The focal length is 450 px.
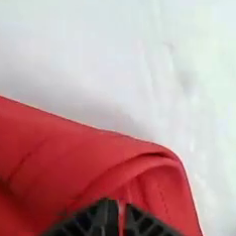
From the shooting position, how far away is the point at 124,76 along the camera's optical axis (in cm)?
16.4

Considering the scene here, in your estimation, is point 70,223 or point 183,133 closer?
point 70,223

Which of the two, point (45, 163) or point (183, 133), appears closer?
point (45, 163)

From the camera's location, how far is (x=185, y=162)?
168 mm

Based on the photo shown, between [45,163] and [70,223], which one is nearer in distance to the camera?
[70,223]

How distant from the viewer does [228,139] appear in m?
0.165

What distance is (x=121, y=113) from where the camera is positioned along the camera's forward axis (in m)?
0.167

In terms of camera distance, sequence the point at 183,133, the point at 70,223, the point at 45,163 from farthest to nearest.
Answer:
the point at 183,133 > the point at 45,163 > the point at 70,223

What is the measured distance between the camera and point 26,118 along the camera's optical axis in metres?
0.152

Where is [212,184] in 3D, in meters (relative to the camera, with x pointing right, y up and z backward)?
(0.036, -0.025, -0.169)

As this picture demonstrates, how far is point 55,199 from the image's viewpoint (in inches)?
5.59

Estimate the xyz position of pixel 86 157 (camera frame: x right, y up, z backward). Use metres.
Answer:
(-0.010, -0.012, -0.142)

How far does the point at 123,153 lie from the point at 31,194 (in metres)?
0.033

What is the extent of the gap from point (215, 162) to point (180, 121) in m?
0.020

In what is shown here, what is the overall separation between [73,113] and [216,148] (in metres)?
0.054

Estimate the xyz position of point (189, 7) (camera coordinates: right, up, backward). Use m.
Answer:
(0.024, 0.037, -0.157)

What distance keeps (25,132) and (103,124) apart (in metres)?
0.031

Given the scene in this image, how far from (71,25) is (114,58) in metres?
0.019

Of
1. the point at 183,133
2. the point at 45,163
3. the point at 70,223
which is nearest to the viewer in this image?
the point at 70,223

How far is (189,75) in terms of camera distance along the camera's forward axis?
16.2 centimetres

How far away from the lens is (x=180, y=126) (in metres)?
0.166

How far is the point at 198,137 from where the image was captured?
0.166 metres

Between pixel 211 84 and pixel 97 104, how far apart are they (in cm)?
4.2
